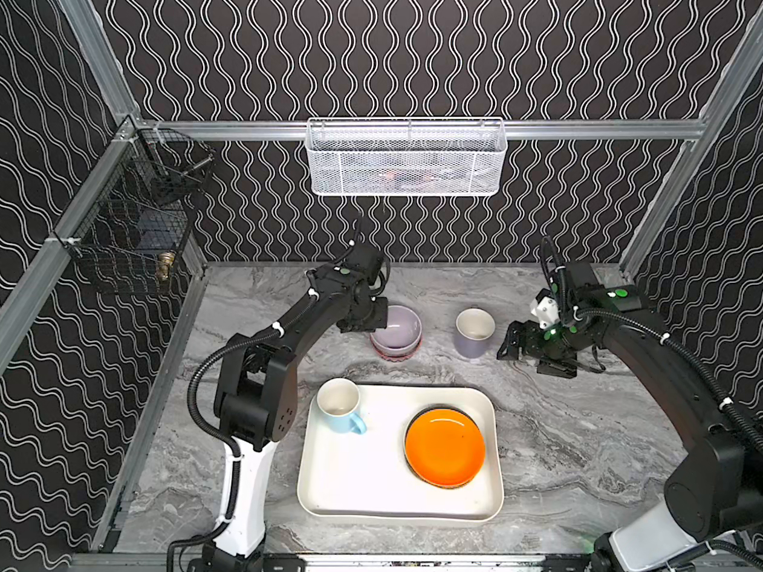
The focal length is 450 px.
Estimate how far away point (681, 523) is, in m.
0.491
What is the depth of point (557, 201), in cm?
111.1
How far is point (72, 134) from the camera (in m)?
0.778
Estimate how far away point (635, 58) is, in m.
0.866
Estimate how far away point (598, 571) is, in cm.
68.7
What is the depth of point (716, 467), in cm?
43.1
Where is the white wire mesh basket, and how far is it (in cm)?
(405, 157), 61.7 cm
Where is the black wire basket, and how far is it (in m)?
(139, 224), 0.926 m
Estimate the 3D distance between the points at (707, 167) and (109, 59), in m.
1.214
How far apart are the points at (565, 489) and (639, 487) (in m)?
0.141
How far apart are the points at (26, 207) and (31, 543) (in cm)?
50.7
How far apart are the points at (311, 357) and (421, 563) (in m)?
0.481
